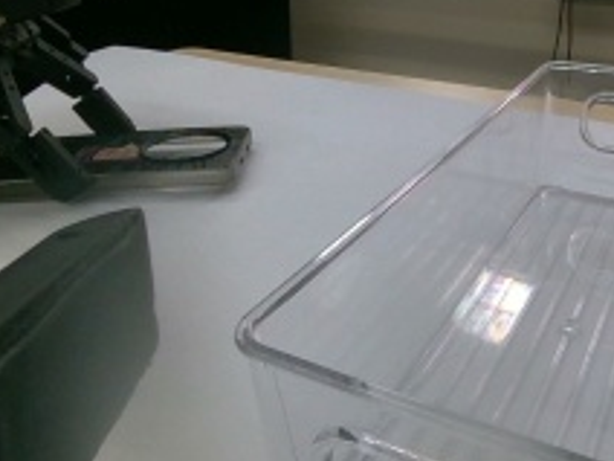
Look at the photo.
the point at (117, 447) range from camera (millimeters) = 217
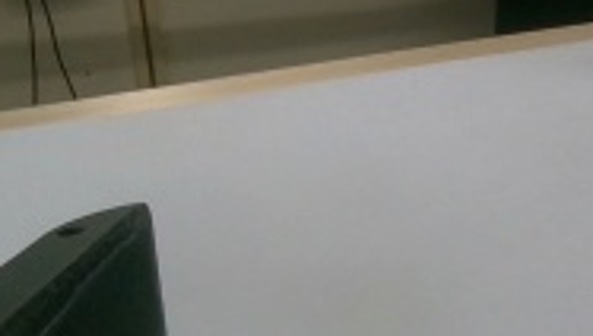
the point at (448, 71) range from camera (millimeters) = 510
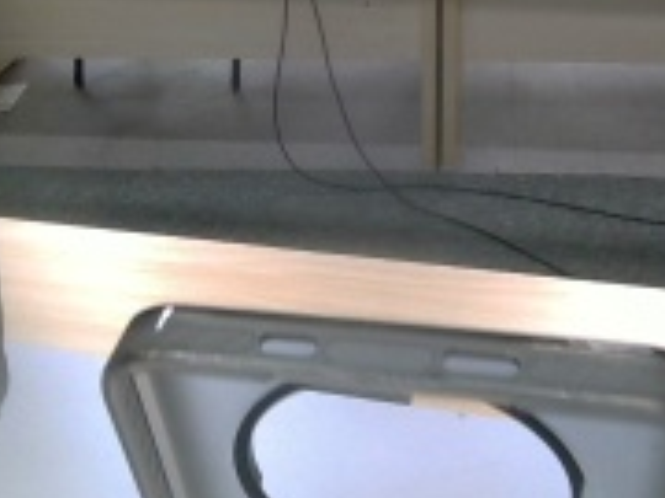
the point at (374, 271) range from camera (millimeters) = 395
